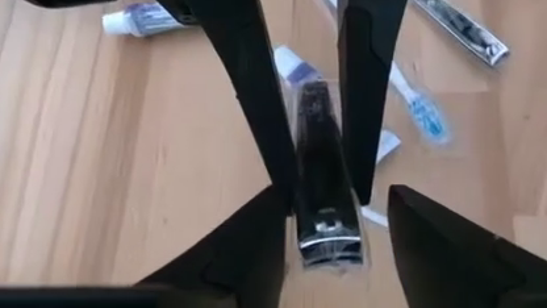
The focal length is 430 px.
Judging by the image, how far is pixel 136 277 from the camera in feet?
0.947

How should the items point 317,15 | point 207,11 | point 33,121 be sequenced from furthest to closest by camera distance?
point 33,121 → point 317,15 → point 207,11

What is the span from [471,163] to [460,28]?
9.0 cm

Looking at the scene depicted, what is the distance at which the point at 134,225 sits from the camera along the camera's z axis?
0.299 meters

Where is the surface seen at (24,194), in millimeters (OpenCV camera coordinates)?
(-184, 29, 327)

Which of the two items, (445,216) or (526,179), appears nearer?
(445,216)

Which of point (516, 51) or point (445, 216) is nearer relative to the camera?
point (445, 216)

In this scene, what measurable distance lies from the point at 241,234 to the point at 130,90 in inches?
10.98

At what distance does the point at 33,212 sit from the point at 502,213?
0.318 m

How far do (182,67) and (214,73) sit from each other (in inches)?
1.08

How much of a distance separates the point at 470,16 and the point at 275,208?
24.9cm

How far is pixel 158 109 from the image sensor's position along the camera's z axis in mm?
319

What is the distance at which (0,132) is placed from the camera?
34.9cm

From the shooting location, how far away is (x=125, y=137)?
31.9cm

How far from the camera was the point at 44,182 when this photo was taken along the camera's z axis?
326 millimetres

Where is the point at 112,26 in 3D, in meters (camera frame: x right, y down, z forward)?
(-0.126, -0.100, 0.337)

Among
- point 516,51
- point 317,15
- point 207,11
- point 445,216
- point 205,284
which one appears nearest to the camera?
point 205,284

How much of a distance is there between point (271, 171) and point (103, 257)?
226mm

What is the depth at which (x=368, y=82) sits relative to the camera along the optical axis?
108 millimetres

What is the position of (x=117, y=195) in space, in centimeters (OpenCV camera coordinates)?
(-10.9, 2.9, 30.8)

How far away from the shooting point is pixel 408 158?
26.5 cm

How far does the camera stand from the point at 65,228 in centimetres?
31.1
